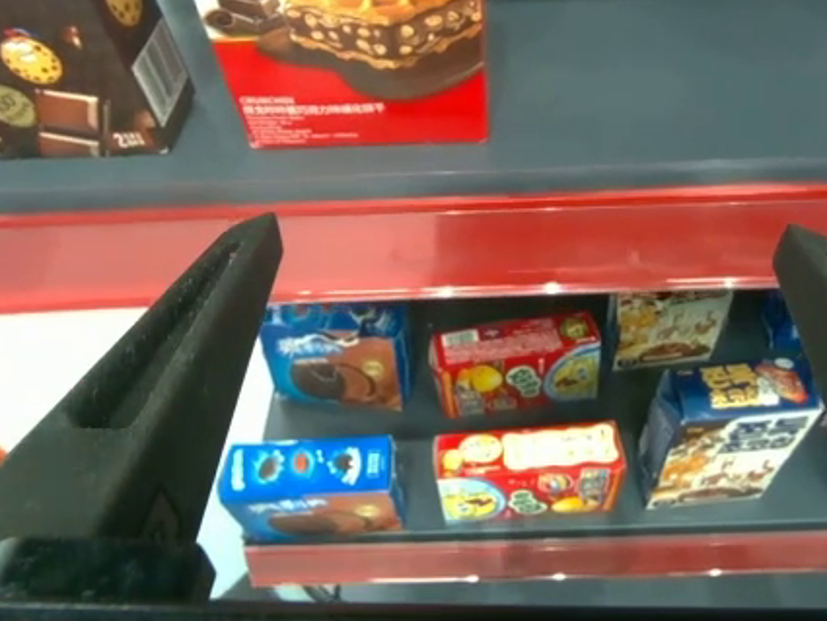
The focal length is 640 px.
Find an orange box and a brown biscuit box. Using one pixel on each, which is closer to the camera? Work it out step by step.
Orange box: at (522, 474), depth: about 48.9 cm
Brown biscuit box: at (12, 30), depth: about 20.5 cm
Compare the depths: 20.5 < 48.9
Closer to the camera: brown biscuit box
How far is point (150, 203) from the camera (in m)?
0.234
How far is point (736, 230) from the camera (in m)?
0.238
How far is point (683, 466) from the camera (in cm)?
49.7
